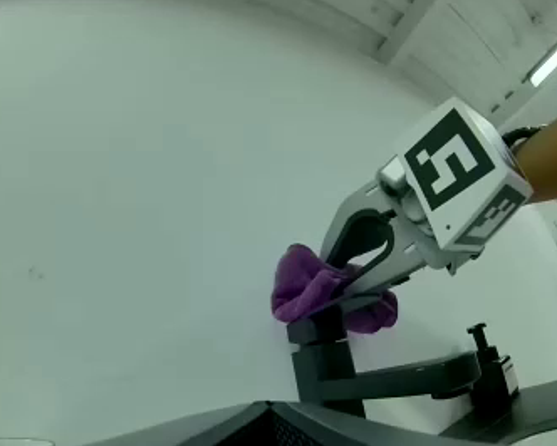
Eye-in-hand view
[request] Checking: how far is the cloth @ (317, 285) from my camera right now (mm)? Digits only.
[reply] 221
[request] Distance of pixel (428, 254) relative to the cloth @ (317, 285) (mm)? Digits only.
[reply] 98
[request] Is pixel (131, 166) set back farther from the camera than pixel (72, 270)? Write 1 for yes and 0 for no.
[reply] 1
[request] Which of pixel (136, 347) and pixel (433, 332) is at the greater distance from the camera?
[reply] pixel (433, 332)
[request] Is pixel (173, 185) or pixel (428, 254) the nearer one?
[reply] pixel (428, 254)
